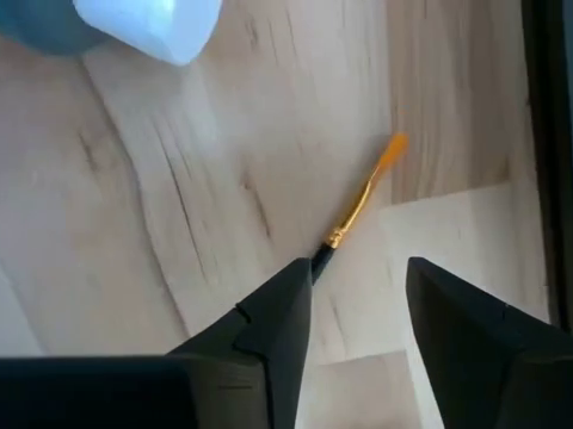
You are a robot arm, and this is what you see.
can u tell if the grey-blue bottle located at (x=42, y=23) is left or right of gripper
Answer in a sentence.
Horizontally, the grey-blue bottle located at (x=42, y=23) is offset from the gripper to the left.
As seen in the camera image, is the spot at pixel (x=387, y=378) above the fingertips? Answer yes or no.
No.
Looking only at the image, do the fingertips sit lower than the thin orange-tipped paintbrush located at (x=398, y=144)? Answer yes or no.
Yes.
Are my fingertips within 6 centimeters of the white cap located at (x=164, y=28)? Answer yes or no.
no
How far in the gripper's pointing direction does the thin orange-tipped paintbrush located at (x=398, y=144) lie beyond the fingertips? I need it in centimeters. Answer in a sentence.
For the fingertips to be even with the thin orange-tipped paintbrush located at (x=398, y=144), the arm must advance 3 centimeters.
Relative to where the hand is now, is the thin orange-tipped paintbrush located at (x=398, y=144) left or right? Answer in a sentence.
The side of the gripper that the thin orange-tipped paintbrush located at (x=398, y=144) is on is the right.
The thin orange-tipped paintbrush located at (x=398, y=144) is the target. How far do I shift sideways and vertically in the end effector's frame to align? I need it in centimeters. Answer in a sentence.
The alignment correction needed for the thin orange-tipped paintbrush located at (x=398, y=144) in the tool frame is 1 centimeter to the right and 3 centimeters up.
